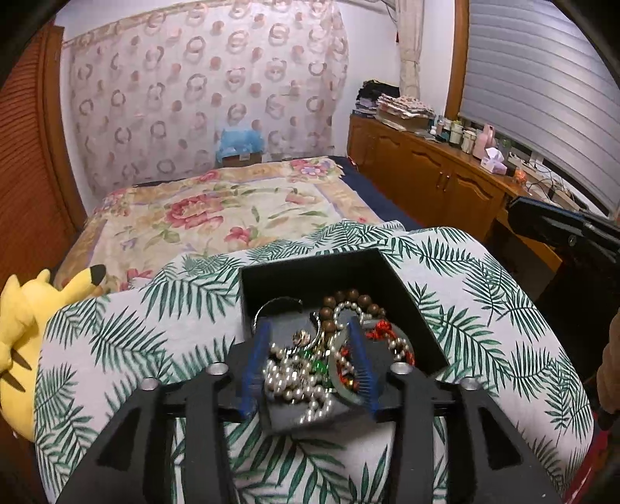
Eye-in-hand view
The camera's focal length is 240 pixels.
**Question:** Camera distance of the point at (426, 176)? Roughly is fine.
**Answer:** Its depth is about 51 in.

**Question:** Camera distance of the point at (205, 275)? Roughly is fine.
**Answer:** Its depth is about 10 in.

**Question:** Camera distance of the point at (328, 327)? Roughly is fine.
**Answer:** Its depth is about 8 in.

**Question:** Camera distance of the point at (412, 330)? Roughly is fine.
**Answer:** Its depth is about 7 in.

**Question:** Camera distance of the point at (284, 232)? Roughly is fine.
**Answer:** Its depth is about 32 in.

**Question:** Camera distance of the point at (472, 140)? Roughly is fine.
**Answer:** Its depth is about 44 in.

